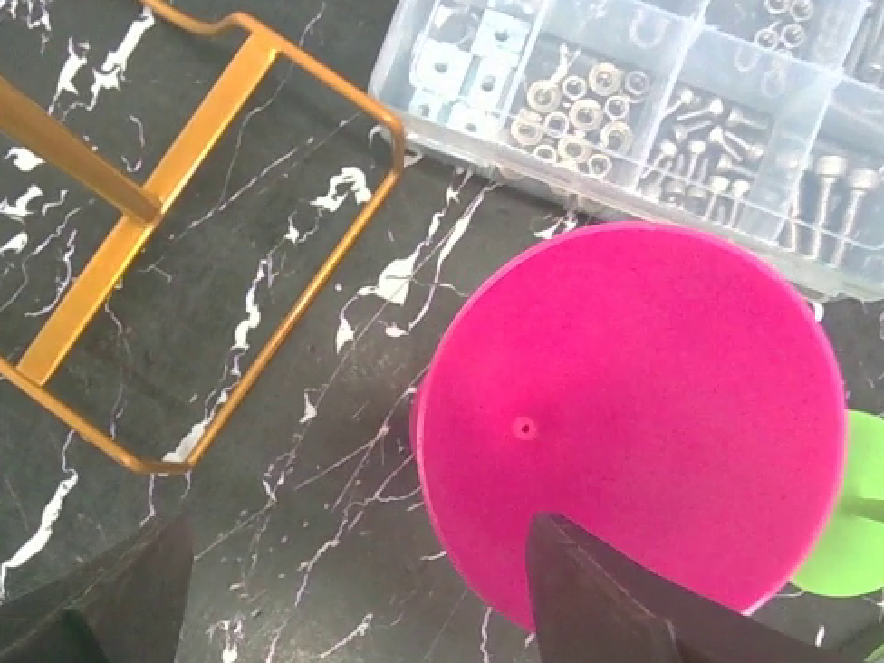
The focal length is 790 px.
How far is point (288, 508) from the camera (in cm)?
32.0
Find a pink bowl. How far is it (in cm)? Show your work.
Location: (629, 406)
Endpoints: (413, 437), (843, 405)
Apparent size = √((843 − 413)² + (437 − 405)²) = 431 px
True size ≈ 8.2 cm
Depth = focal length × true size / apparent size = 790 × 8.2 / 431 = 15.0 cm
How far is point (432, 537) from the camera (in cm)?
31.8
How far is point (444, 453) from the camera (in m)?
0.158
